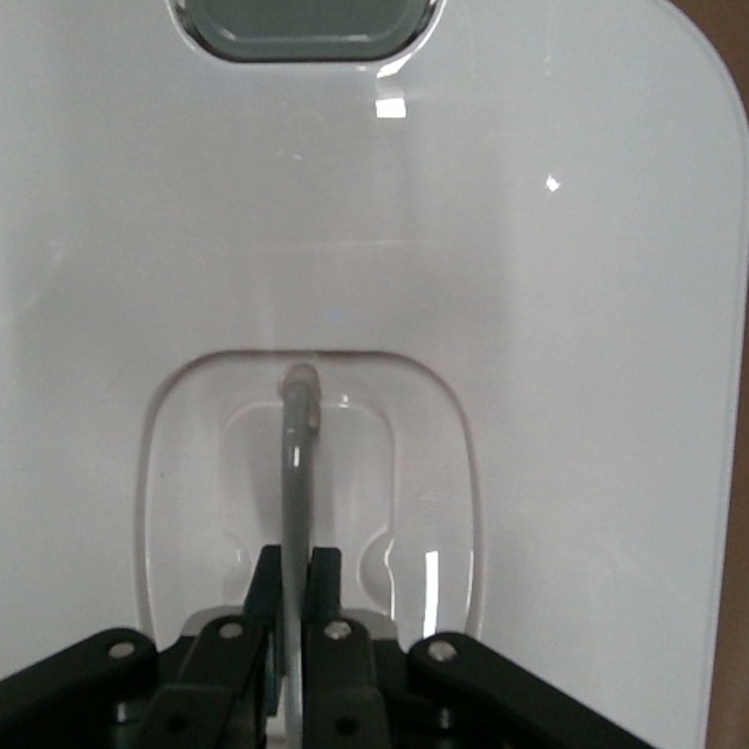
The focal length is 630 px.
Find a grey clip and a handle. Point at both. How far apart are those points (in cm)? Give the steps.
Grey clip: pixel (306, 18), depth: about 15.2 cm
Handle: pixel (297, 445), depth: about 16.4 cm
Gap in the image plane: about 10.6 cm
Depth gap = 16.4 - 15.2 = 1.2 cm
Straight-line distance = sqrt(gap in the image plane^2 + depth gap^2) = sqrt(10.6^2 + 1.2^2) = 10.7 cm
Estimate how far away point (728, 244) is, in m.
0.159
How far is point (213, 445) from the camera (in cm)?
17.4
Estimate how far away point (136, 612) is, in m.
0.185
